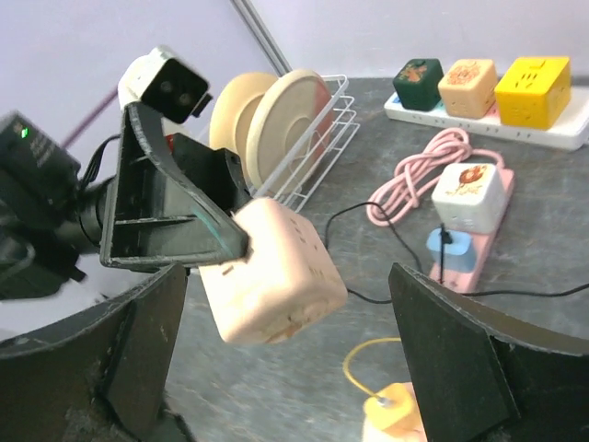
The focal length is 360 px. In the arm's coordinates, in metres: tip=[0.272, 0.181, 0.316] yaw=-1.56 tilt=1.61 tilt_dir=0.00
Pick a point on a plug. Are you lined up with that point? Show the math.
Plug: pixel (271, 272)
Spot straight below the gripper: (308, 293)
Gap right in the image ≈ -0.014 m
Gap up in the image ≈ 0.010 m
Image right, in the arm's axes = (cos(yaw), sin(yaw)) = (cos(-1.56), sin(-1.56)) = (0.011, -1.000)
Image up, in the arm's axes = (-sin(yaw), cos(yaw)) = (1.000, 0.011)
Move = gap right · image right + gap up · image up = -0.014 · (0.011, -1.000) + 0.010 · (1.000, 0.011) = (0.010, 0.014) m
Goal = tip + move = (0.272, 0.181) + (0.010, 0.014) = (0.282, 0.195) m
Distance to move = √(0.010² + 0.014²) = 0.017 m
Lined up (within 0.02 m)? 0.017 < 0.02, so yes
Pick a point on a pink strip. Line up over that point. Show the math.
Pink strip: pixel (479, 239)
Spot straight below the gripper: (308, 293)
Gap right in the image ≈ 0.099 m
Gap up in the image ≈ 0.173 m
Image right, in the arm's axes = (cos(yaw), sin(yaw)) = (cos(-1.56), sin(-1.56)) = (0.011, -1.000)
Image up, in the arm's axes = (-sin(yaw), cos(yaw)) = (1.000, 0.011)
Move = gap right · image right + gap up · image up = 0.099 · (0.011, -1.000) + 0.173 · (1.000, 0.011) = (0.174, -0.097) m
Goal = tip + move = (0.272, 0.181) + (0.174, -0.097) = (0.446, 0.084) m
Distance to move = √(0.174² + (-0.097)²) = 0.199 m
Lined up already (within 0.02 m)? 0.199 ≥ 0.02, so no
